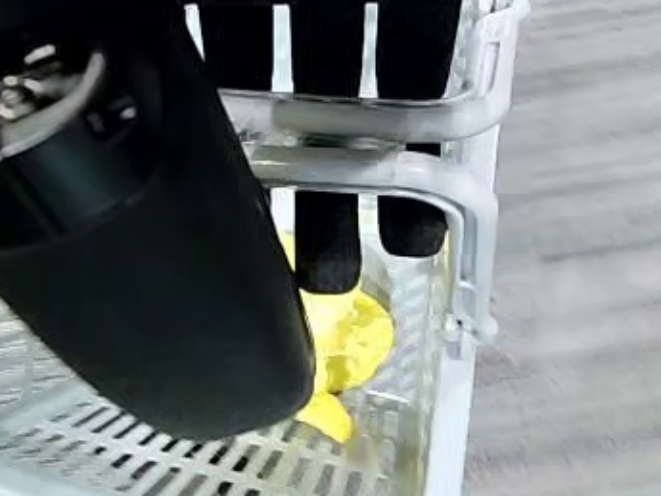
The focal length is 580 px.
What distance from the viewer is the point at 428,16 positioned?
4.14 inches

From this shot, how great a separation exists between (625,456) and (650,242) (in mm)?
222

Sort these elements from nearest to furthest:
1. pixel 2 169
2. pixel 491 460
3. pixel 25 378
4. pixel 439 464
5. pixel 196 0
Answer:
1. pixel 2 169
2. pixel 196 0
3. pixel 439 464
4. pixel 25 378
5. pixel 491 460

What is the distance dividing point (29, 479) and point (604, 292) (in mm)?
562

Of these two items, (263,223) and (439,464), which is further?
(439,464)

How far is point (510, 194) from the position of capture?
2.227ft

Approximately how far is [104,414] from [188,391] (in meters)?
0.32

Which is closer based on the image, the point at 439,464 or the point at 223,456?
the point at 439,464

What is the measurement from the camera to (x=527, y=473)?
0.60 m

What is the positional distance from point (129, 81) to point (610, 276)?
0.67 m

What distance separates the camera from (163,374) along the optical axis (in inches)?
3.28

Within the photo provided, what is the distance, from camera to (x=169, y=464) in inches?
13.54

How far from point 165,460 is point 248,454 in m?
0.05

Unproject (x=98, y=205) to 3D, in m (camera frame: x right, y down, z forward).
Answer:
(-0.024, -0.004, 0.059)

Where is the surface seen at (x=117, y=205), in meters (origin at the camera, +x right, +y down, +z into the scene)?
(-0.023, -0.005, 0.060)

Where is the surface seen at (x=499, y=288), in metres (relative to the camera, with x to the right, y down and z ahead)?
(0.180, 0.040, 0.648)

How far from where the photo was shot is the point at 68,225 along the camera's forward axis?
0.192 feet

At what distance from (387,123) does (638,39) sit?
2.539ft

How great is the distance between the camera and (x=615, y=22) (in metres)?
0.75

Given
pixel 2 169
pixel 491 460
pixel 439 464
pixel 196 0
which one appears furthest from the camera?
pixel 491 460

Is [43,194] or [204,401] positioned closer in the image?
[43,194]

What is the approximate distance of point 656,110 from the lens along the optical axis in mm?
707

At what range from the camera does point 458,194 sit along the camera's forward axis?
0.381 ft
